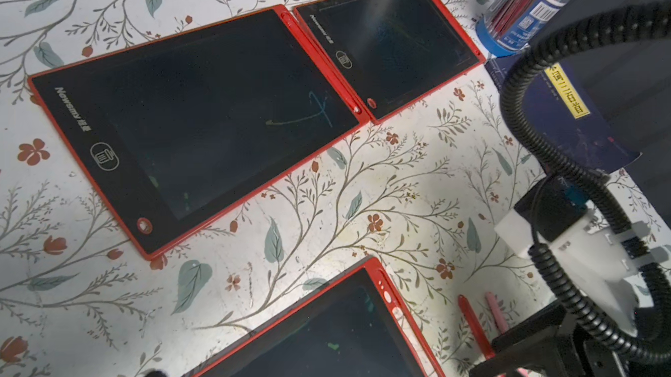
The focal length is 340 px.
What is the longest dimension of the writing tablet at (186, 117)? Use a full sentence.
The estimate for the length of the writing tablet at (186, 117) is 0.220 meters.
